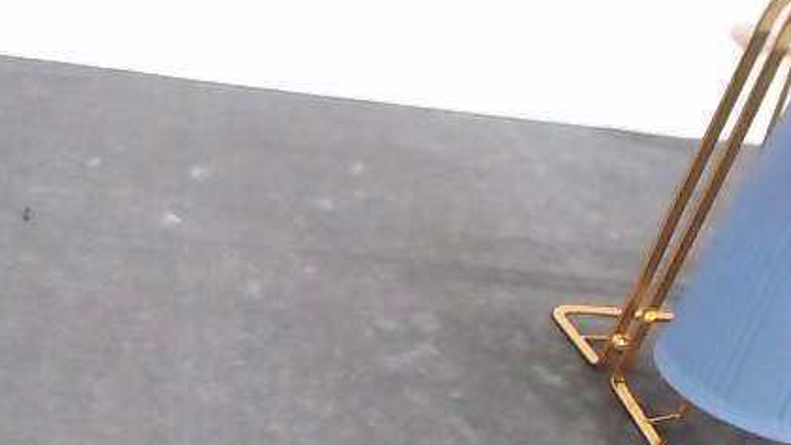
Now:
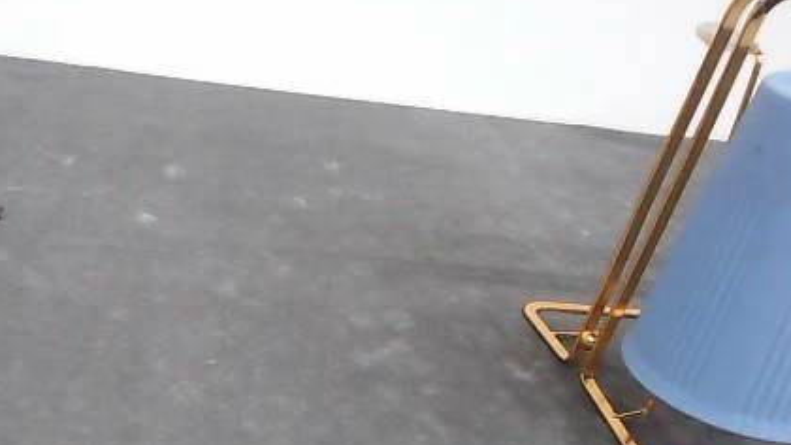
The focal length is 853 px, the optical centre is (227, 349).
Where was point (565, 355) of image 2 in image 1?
[595, 359]
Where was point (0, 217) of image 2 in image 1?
[28, 218]
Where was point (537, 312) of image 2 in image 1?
[566, 315]
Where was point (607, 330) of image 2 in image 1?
[638, 335]
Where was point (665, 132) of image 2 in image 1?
[697, 135]
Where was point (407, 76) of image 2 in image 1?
[432, 77]
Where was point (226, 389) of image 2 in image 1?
[253, 391]
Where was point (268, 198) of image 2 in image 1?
[293, 200]
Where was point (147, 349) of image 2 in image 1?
[174, 351]
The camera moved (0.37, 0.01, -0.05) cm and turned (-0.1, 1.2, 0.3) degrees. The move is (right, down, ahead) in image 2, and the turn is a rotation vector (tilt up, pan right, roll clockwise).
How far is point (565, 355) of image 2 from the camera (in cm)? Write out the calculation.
In image 1: (595, 359)
Lens distortion: small
Without the rotation = (595, 359) rotated by (0.1, -1.2, -0.3) degrees = (574, 356)
Disparity in x = 574 - 565 = 9 px, too small to triangulate
Estimated depth ≈ 41.0 cm
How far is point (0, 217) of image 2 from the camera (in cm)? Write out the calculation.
In image 1: (28, 218)
Lens distortion: small
Without the rotation = (28, 218) rotated by (0.1, -1.2, -0.3) degrees = (8, 217)
Disparity in x = 8 - 0 = 8 px, too small to triangulate
Estimated depth ≈ 45.1 cm
